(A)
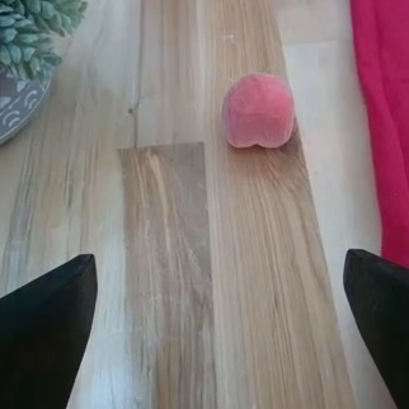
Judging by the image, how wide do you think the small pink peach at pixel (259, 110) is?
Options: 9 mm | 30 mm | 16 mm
30 mm
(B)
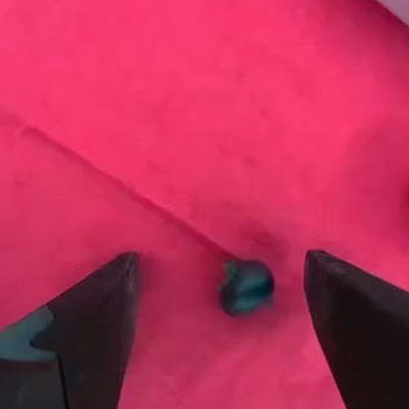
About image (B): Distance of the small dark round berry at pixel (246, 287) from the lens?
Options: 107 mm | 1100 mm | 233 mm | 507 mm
107 mm
